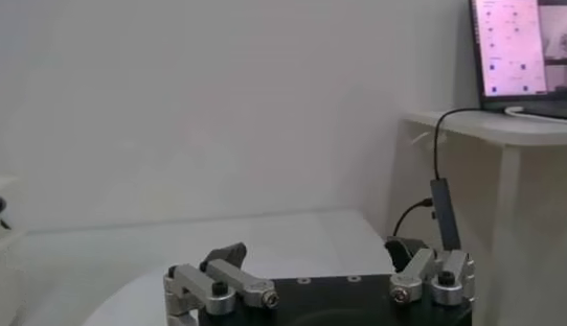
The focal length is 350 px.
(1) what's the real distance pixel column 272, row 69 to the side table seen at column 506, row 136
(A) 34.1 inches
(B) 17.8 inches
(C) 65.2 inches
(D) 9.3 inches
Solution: (B) 17.8 inches
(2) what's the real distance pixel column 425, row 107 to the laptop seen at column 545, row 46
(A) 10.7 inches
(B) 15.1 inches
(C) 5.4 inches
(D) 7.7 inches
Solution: (A) 10.7 inches
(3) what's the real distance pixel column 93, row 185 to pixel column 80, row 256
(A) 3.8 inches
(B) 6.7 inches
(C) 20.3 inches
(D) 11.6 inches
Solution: (B) 6.7 inches
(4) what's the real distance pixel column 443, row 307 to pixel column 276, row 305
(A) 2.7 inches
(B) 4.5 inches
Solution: (A) 2.7 inches
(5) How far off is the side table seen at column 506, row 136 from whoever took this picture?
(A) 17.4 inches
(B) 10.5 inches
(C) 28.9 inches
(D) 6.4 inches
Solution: (A) 17.4 inches
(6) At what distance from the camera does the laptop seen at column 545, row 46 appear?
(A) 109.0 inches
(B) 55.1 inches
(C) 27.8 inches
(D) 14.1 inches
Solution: (C) 27.8 inches
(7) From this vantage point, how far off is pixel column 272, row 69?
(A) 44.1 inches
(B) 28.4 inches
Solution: (B) 28.4 inches
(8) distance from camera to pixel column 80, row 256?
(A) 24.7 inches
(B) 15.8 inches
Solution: (A) 24.7 inches
